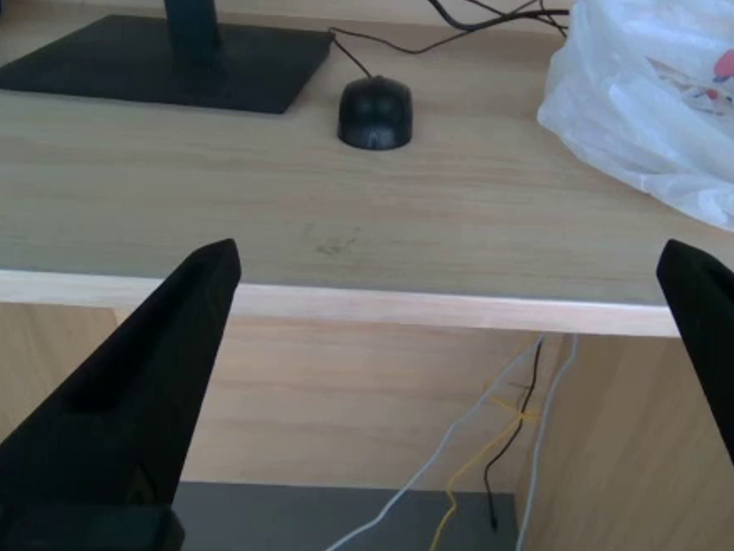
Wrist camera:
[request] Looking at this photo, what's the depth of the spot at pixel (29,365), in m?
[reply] Approximately 0.675 metres
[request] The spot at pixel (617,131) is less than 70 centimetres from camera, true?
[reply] Yes
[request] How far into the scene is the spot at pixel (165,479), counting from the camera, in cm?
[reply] Approximately 9.3 centimetres
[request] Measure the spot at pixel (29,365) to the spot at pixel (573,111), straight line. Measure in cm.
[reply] Approximately 66.0 centimetres
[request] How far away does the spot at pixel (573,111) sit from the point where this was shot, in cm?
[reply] Approximately 32.5 centimetres
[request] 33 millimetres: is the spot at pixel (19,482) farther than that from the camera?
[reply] Yes
